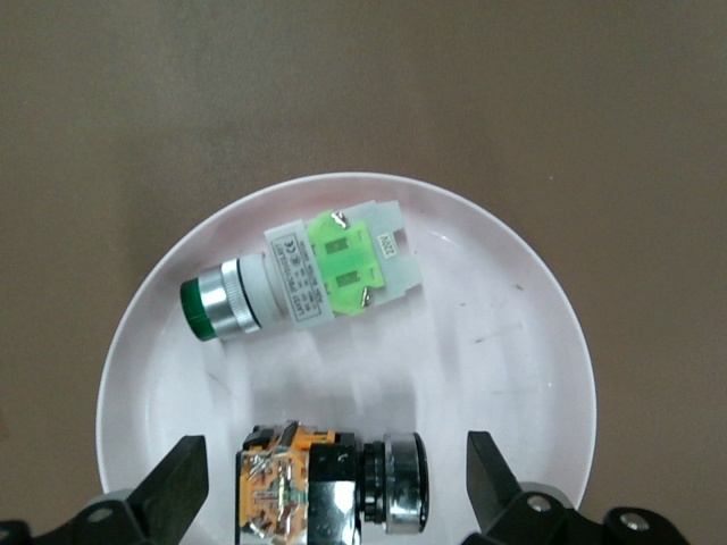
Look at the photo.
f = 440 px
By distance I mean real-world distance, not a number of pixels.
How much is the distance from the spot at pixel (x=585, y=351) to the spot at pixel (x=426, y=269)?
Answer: 69 millimeters.
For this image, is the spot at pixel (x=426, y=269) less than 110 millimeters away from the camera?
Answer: No.
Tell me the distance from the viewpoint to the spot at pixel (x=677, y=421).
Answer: 188 millimeters.
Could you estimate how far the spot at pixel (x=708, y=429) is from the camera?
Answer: 189 millimeters.
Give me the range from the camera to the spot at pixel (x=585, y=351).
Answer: 168 millimeters.
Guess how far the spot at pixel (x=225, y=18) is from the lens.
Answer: 175 millimeters.
